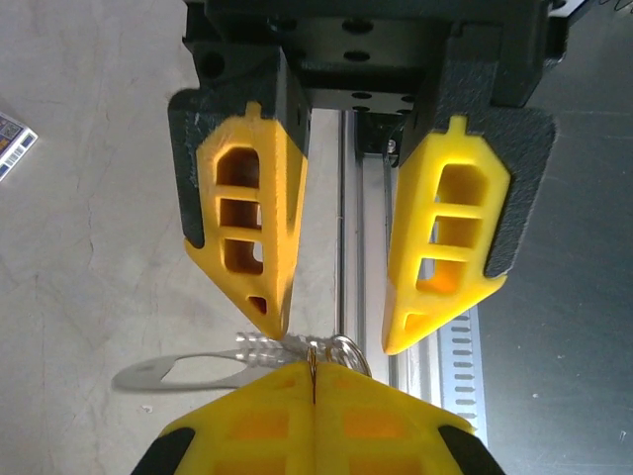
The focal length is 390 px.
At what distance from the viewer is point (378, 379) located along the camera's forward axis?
0.354 metres

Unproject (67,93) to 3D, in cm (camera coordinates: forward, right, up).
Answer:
(40.9, -25.9, 15.5)

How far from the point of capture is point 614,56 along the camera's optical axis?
0.477 m

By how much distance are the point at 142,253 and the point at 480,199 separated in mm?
345

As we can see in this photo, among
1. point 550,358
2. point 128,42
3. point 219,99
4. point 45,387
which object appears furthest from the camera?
point 128,42

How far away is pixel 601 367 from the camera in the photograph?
1.218ft

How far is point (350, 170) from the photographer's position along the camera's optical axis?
410 mm

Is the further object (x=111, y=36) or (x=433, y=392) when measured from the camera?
(x=111, y=36)

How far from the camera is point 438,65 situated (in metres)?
0.084

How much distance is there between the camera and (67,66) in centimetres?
41.8

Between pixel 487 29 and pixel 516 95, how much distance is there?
15 millimetres

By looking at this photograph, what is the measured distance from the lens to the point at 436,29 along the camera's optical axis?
80 mm

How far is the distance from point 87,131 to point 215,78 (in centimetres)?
38.3

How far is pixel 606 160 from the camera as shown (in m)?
0.436

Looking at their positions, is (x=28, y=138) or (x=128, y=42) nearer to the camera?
(x=28, y=138)

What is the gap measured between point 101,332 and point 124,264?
0.064 meters

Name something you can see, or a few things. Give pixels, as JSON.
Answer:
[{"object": "thin wire keyring", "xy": [315, 356]}]

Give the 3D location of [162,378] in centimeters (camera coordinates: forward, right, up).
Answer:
(34.1, -13.1, -12.3)
